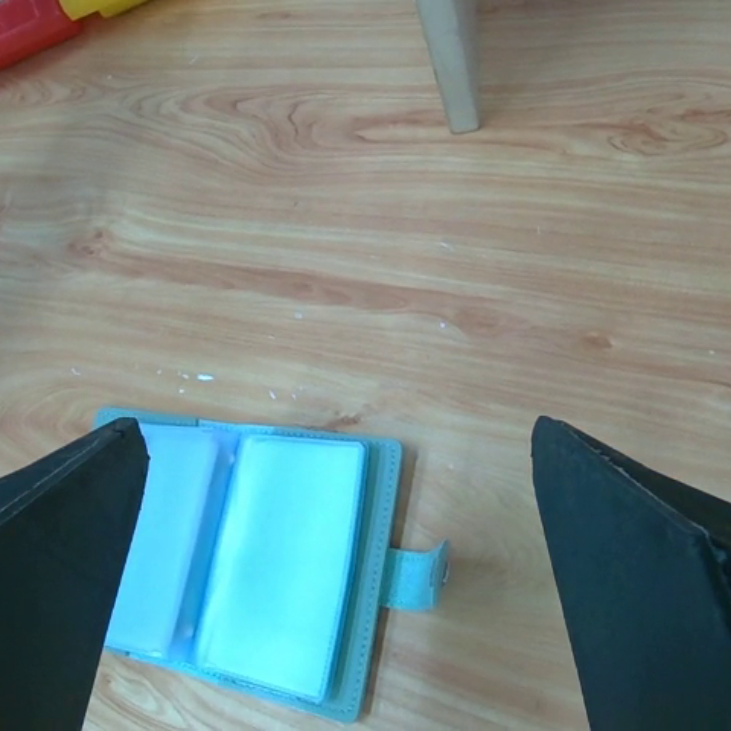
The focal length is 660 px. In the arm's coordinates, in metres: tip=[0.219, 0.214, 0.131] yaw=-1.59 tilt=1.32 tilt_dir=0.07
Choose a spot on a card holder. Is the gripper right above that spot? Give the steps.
Card holder: at (265, 570)
Where the gripper would land: (429, 531)
Gap right in the image ≈ -0.064 m
Gap up in the image ≈ -0.013 m
Image right, in the arm's axes = (cos(yaw), sin(yaw)) = (cos(-1.59), sin(-1.59)) = (-0.019, -1.000)
Image up, in the arm's axes = (-sin(yaw), cos(yaw)) = (1.000, -0.019)
Move = gap right × image right + gap up × image up = -0.064 × (-0.019, -1.000) + (-0.013) × (1.000, -0.019) = (-0.012, 0.064) m
New position = tip + move = (0.219, 0.214) + (-0.012, 0.064) = (0.207, 0.278) m
Length of the move = √((-0.012)² + 0.064²) = 0.065 m
Lined up (within 0.02 m)? 0.065 ≥ 0.02, so no
